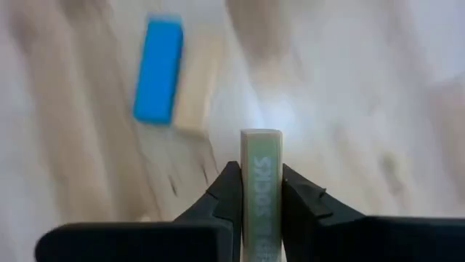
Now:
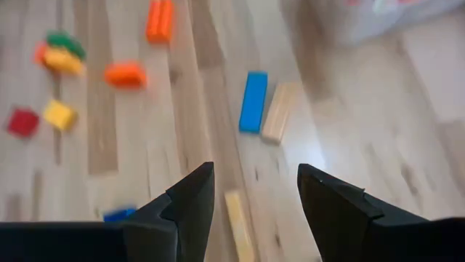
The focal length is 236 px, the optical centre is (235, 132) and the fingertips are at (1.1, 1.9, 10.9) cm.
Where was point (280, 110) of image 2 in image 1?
[200, 85]
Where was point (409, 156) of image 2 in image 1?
[390, 141]
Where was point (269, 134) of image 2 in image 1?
[187, 124]
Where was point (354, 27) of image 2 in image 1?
out of view
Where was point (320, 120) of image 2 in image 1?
[263, 90]
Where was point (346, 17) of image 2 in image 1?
out of view
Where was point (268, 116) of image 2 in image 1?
[182, 94]
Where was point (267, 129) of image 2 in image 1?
[183, 116]
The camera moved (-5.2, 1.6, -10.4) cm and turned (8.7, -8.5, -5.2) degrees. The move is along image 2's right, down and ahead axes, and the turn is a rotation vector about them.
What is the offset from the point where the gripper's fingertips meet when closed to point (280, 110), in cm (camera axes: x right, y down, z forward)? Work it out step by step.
Same point in image 1: (200, 85)
Lens distortion: small
Without the rotation = (200, 85) rotated by (-8.7, 8.5, 5.2) degrees = (238, 120)
Disparity in x = 238 - 280 = -42 px
Pixels from centre = 238 - 235 = 3 px
Depth = (focal length * move right - pixels from centre * move ahead) / disparity = (236 * (-5.2) - 3 * (-10.4)) / (-42) = (-1227.2 - (-31.2)) / (-42) = -1196 / (-42) = 28.5 cm
Right of the camera = (x - centre x) * depth / focal length = (280 - 235) * 28.5 / 236 = 5.4 cm
Down from the camera = (y - centre y) * depth / focal length = (110 - 132) * 28.5 / 236 = -2.7 cm
From the fingertips = (right, down, depth) - fingertips = (5.4, -2.7, 28.5) - (1.1, 1.9, 10.9) = (4.3, -4.6, 17.6) cm
Would the fingertips close on that exact spot? no
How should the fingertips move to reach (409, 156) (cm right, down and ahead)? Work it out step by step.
Same point in image 1: (390, 141)
Lens distortion: small
Without the rotation = (390, 141) rotated by (-8.7, 8.5, 5.2) degrees = (447, 199)
Disparity in y = 199 - 156 = 43 px
Pixels from centre = 199 - 132 = 67 px
Depth = (focal length * move down - pixels from centre * move ahead) / disparity = (236 * 1.6 - 67 * (-10.4)) / 43 = (377.6 - (-696.8)) / 43 = 1074.4 / 43 = 25.0 cm
Right of the camera ≈ 18.6 cm
Down from the camera ≈ 2.5 cm
From the fingertips = (right, down, depth) - fingertips = (18.6, 2.5, 25.0) - (1.1, 1.9, 10.9) = (17.5, 0.6, 14.1) cm
Would the fingertips close on that exact spot? no
